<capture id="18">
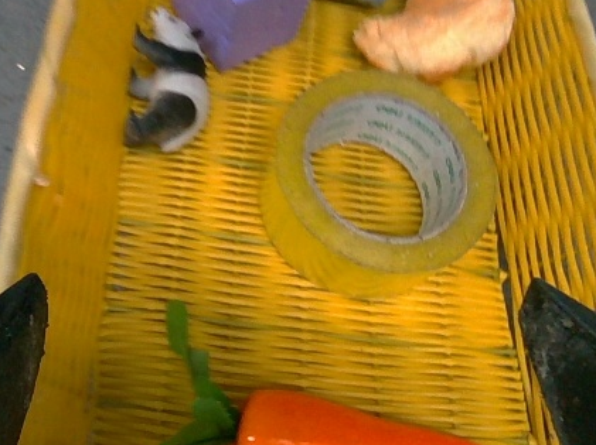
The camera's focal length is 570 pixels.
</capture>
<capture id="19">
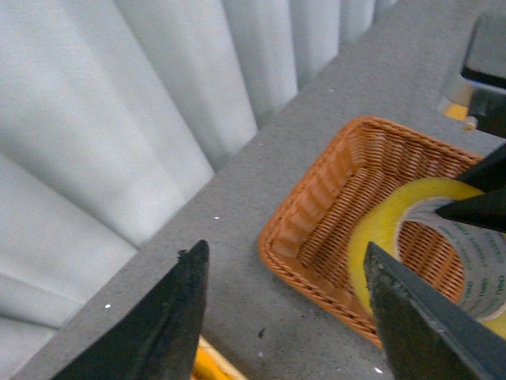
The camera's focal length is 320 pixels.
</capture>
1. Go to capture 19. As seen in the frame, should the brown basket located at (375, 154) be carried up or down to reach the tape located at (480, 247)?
down
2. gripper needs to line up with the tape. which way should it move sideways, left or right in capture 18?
right
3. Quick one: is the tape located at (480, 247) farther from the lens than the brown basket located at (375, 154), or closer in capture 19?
closer
